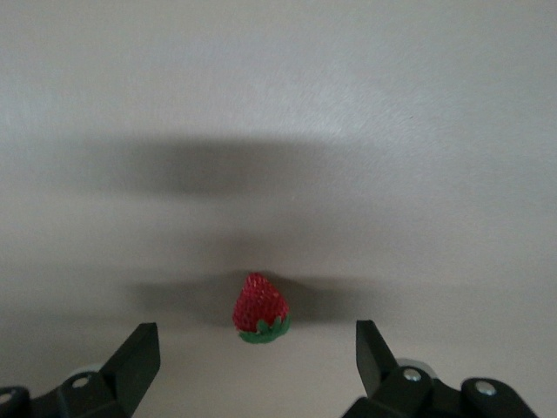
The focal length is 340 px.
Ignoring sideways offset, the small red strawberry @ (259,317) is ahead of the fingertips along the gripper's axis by 1.6 centimetres.
